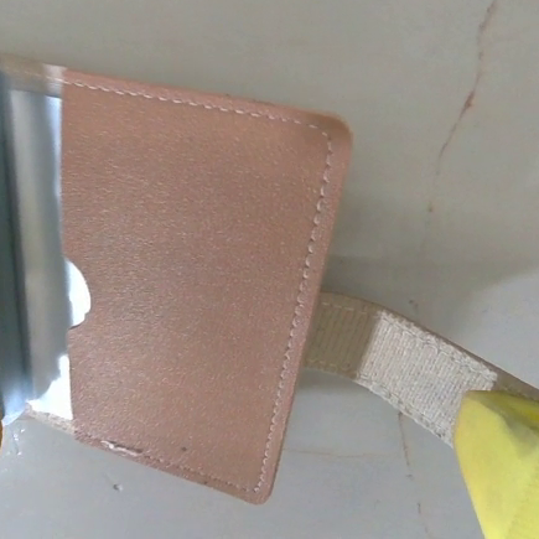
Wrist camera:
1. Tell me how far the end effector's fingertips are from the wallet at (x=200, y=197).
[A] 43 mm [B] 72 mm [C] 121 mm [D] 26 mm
A
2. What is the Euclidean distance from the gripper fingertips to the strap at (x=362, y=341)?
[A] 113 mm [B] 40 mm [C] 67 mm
B
